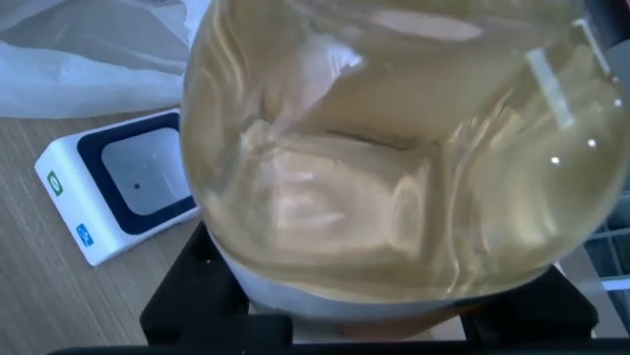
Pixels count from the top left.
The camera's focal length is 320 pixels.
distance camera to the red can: Can't see any red can.
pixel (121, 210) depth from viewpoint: 10 inches.
